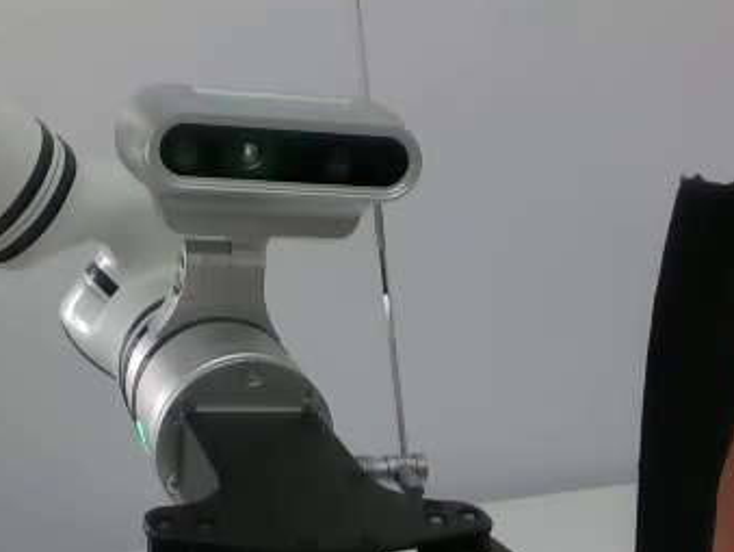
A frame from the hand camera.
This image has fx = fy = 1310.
Operator: What's the depth of pixel (438, 488) in this frame?
1) 60.1 centimeters
2) 190.0 centimeters
3) 129.4 centimeters
4) 88.2 centimeters
Robot: 4
Operator: Can you tell how far pixel (577, 301) is from the camera?
1) 140.6 centimeters
2) 88.5 centimeters
3) 223.3 centimeters
Robot: 2
Operator: Any idea how far pixel (7, 399) is from pixel (332, 360)?
1) 21.3 centimeters
2) 14.3 centimeters
Robot: 1
Operator: Would pixel (525, 111) be more than 60 centimeters from the camera in this shot?
1) Yes
2) No
Robot: 1
Operator: Distance of pixel (293, 295) from the lens?
1) 85.5 centimeters
2) 41.5 centimeters
Robot: 1
